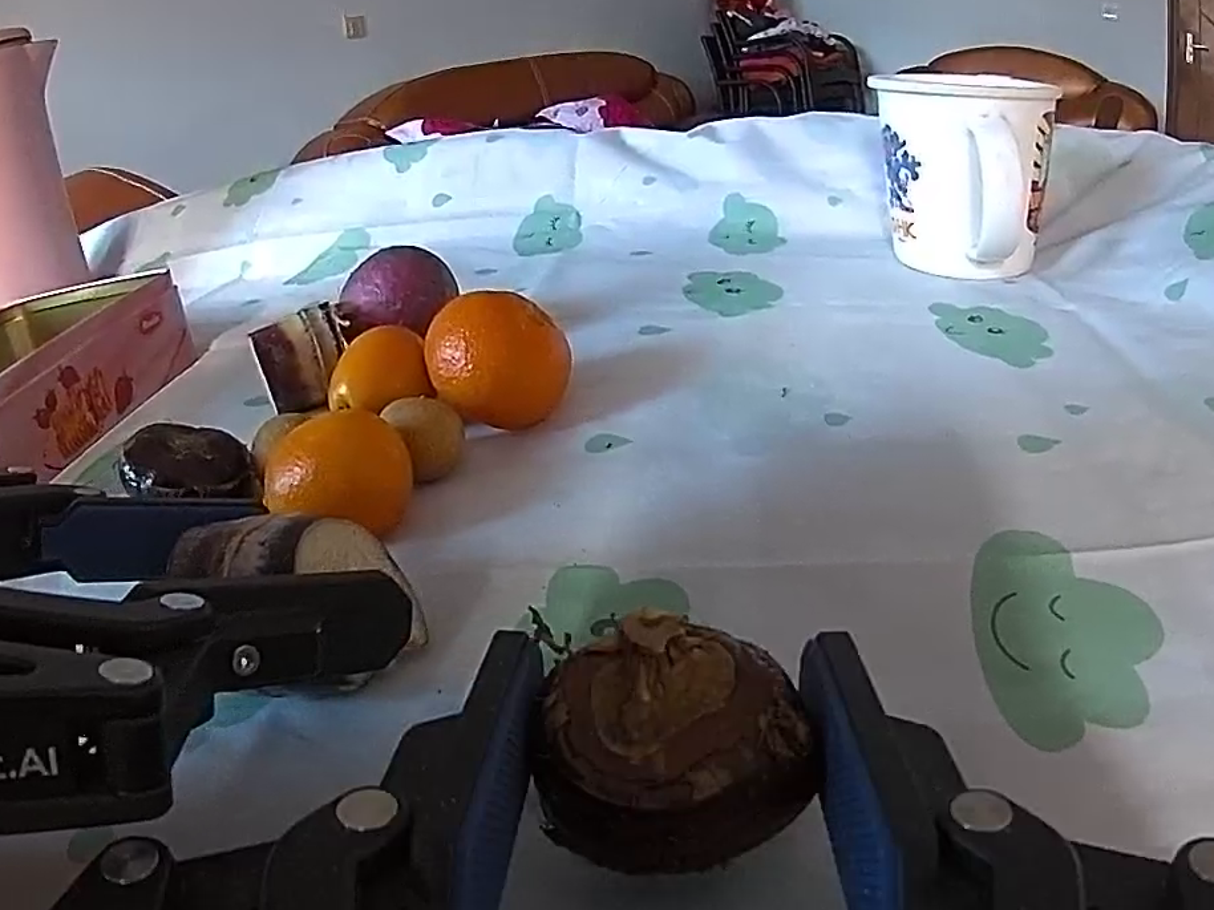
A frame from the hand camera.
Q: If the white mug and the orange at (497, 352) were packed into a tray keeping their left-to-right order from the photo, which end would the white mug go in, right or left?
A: right
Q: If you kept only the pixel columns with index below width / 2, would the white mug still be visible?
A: no
